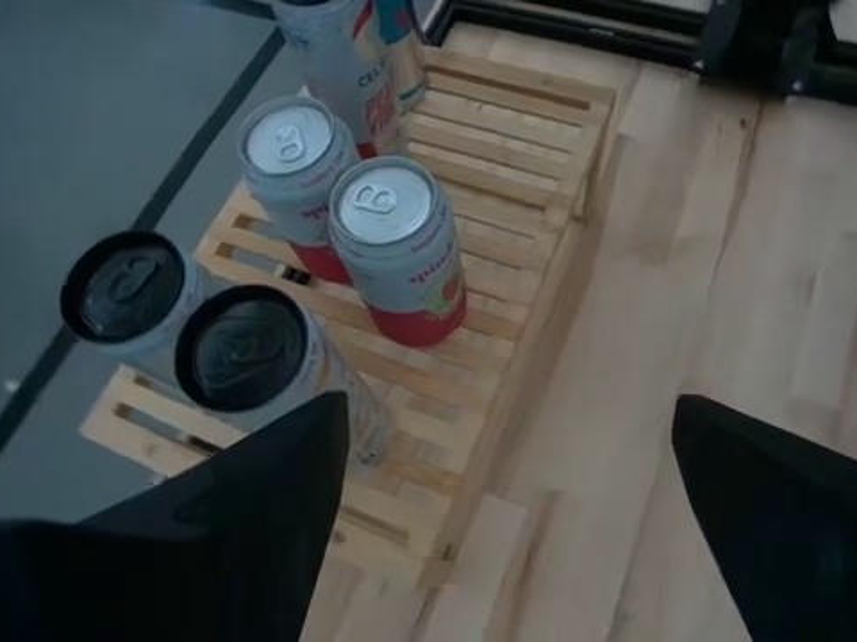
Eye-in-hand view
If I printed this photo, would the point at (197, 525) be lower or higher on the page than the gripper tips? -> lower
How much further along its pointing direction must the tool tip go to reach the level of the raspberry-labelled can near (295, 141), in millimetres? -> 231
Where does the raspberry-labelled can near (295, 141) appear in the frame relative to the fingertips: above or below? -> above
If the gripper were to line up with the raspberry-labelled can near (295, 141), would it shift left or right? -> left
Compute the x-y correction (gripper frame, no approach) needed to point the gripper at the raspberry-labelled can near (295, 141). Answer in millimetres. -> left by 107 and up by 43
